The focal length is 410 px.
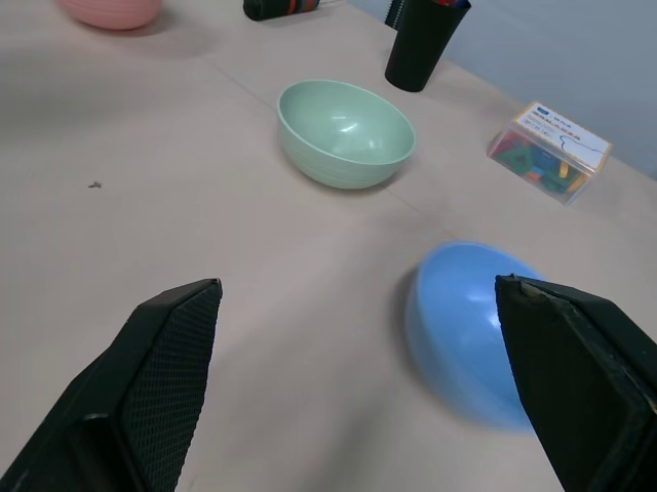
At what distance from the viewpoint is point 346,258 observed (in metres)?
0.326

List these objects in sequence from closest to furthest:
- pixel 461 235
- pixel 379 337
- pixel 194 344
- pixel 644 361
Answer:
pixel 644 361, pixel 194 344, pixel 379 337, pixel 461 235

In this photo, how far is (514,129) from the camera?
1.552 ft

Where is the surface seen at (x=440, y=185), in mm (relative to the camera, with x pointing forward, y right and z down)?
(436, 127, -66)

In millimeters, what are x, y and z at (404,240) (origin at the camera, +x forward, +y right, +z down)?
(360, 72, -5)

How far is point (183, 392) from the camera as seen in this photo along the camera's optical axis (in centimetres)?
7.7

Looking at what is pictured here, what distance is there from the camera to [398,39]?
53.0 cm

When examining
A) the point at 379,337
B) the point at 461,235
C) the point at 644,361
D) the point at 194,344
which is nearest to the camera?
the point at 644,361

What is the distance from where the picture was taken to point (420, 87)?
1.856 feet

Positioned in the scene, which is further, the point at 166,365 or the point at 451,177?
the point at 451,177

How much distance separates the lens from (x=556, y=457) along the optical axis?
0.073 meters

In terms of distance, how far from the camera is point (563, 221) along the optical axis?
465 millimetres

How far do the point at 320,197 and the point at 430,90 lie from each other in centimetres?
33.1

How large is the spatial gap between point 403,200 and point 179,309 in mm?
342

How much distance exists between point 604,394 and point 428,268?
226 mm

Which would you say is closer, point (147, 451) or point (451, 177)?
point (147, 451)

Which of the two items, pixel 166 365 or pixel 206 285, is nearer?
pixel 166 365

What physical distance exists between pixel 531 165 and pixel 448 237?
190 mm

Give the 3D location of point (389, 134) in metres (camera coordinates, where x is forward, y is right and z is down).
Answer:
(0.411, 0.067, -0.113)

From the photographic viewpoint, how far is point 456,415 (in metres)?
0.255

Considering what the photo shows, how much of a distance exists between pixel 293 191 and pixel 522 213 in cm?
26.4

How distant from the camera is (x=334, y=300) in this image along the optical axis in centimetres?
29.5

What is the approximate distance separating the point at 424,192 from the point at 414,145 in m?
0.059
